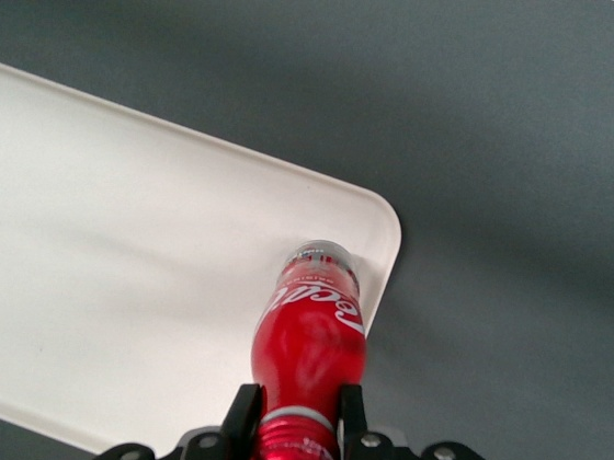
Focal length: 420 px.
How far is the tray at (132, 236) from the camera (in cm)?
33.8
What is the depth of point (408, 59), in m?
0.307
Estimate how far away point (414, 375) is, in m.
0.326
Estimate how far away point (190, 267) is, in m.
0.325
